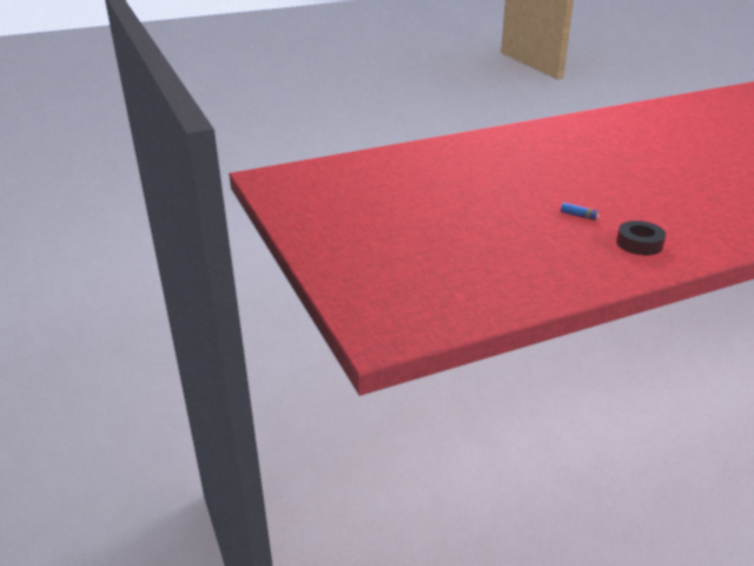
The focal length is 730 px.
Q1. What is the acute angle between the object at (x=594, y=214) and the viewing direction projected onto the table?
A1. Approximately 58 degrees.

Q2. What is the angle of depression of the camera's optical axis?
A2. Approximately 33 degrees.

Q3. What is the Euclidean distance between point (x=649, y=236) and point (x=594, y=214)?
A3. Approximately 3.1 in.

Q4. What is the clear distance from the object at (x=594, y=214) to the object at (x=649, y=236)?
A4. Approximately 1.7 in.

